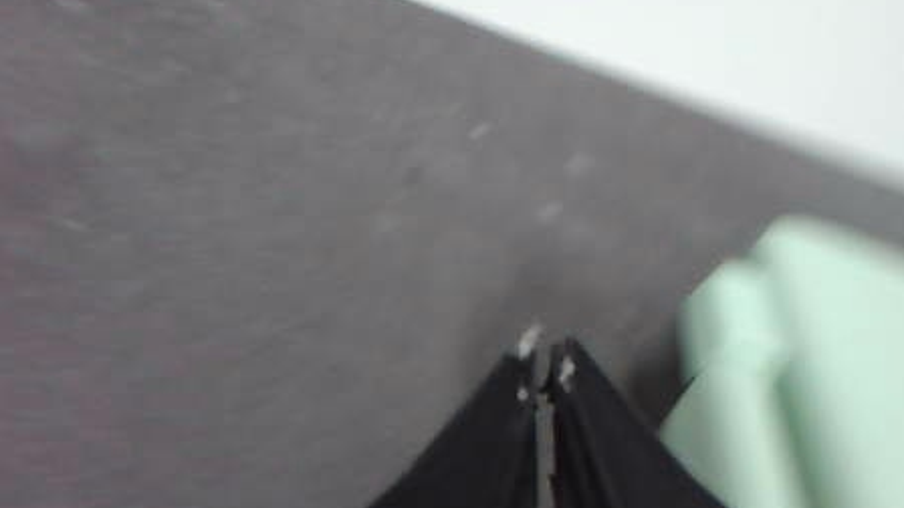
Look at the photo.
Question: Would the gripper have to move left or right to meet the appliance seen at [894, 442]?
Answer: Right

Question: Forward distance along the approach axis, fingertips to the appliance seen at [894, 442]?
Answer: 10.5 centimetres

